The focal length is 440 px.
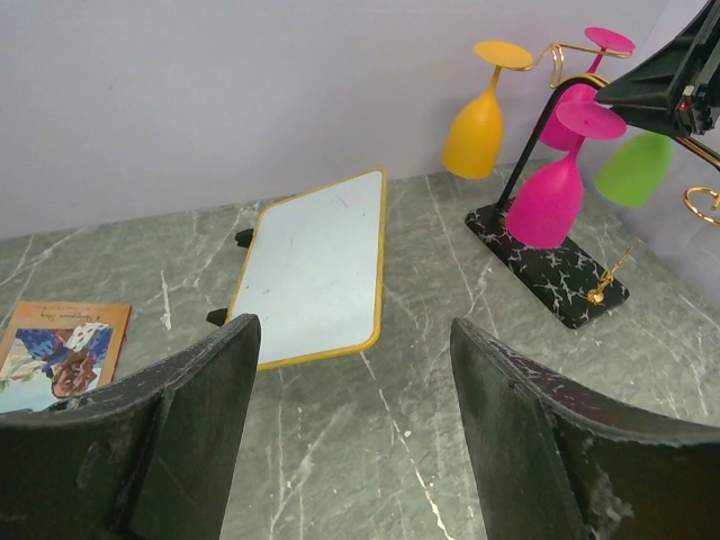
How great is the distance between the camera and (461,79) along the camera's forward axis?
2.372ft

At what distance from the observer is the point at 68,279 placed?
1.932 feet

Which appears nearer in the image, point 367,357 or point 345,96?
point 367,357

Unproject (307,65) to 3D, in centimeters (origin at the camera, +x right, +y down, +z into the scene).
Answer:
(-7.1, -28.8, 60.9)

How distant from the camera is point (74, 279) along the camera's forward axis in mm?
590

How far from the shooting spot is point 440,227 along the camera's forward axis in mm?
761

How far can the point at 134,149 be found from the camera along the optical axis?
1.979 ft

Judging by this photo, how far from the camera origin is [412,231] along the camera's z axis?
0.747 meters

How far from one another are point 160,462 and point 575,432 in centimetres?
8.0

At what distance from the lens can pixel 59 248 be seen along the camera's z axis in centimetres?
62.3

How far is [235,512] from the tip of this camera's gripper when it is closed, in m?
0.381

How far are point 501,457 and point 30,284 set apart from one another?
665 mm

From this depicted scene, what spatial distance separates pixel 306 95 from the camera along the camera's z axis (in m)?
0.641

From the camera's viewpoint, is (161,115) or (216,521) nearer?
(216,521)

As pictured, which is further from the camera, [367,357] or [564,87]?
[564,87]

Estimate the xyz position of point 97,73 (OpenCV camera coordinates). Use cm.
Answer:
(-31.1, -23.7, 51.7)

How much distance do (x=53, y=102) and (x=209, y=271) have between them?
0.905ft

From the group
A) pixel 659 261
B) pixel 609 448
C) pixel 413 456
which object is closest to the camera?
pixel 609 448

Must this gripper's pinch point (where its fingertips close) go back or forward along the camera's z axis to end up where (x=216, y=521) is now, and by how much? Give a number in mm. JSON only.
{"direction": "back", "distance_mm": 29}

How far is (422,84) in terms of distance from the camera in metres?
0.703

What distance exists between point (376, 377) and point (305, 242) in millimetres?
197

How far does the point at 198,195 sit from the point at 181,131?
0.116 meters

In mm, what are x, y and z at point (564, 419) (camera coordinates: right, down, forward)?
(38, 27, 81)

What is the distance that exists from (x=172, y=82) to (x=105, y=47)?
8.0 centimetres

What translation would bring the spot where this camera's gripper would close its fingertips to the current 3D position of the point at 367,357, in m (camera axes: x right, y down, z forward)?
(0.010, 0.090, 0.423)

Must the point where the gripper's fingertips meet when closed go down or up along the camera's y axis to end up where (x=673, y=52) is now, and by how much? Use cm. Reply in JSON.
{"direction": "up", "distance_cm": 23.5}

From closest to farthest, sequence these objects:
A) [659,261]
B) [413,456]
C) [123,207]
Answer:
[413,456] → [123,207] → [659,261]
